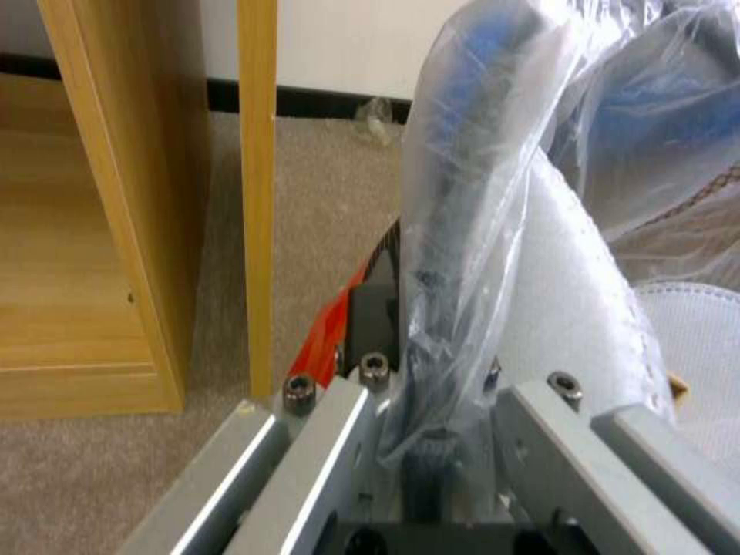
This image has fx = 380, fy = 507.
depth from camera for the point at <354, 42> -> 0.763m.
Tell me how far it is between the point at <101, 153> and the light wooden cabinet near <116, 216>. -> 0.044m.
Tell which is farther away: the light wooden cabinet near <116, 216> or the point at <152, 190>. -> The point at <152, 190>.
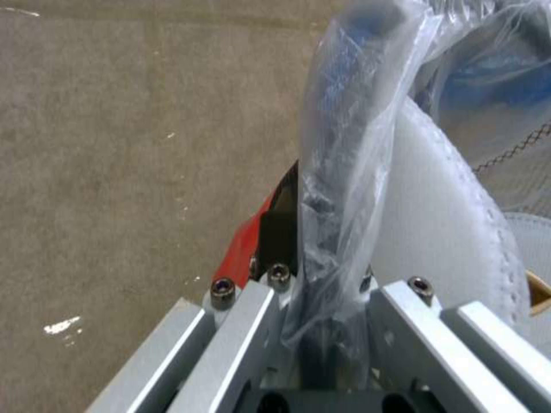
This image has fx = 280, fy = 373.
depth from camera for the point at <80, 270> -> 0.459m.
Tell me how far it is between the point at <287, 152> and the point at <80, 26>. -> 0.563m.
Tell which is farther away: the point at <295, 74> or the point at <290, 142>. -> The point at <295, 74>.
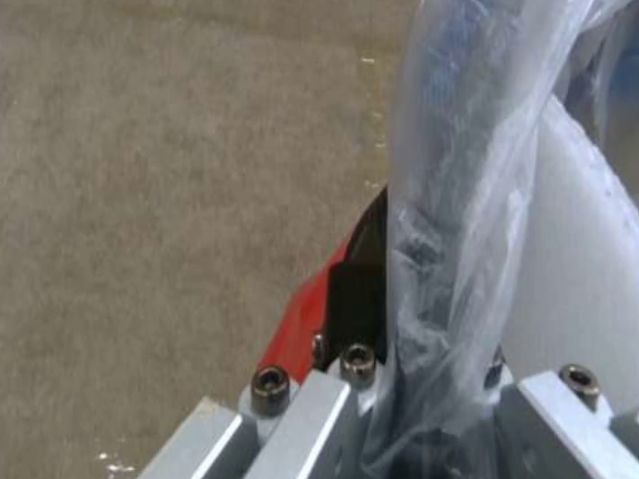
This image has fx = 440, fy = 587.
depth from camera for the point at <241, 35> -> 0.838m.
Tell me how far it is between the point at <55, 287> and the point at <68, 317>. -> 0.040m.
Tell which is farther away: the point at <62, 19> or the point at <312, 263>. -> The point at <62, 19>.
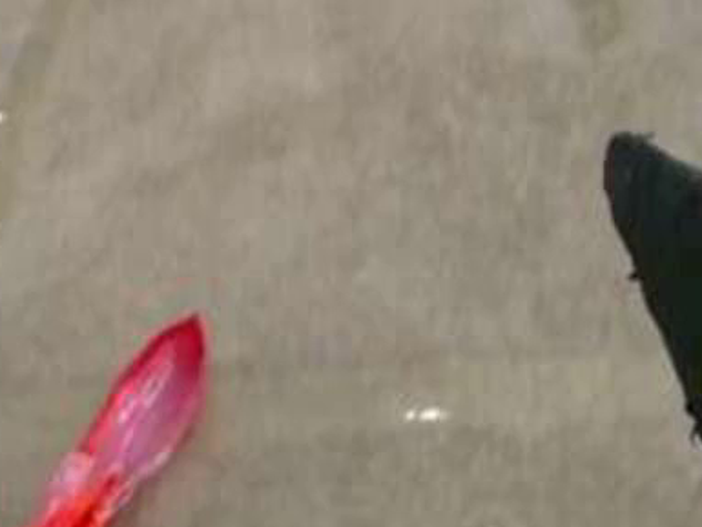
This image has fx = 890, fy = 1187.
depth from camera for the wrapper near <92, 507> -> 0.473m.
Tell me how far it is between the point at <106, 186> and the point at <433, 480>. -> 0.356m.
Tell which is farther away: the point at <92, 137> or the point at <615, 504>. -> The point at <92, 137>.
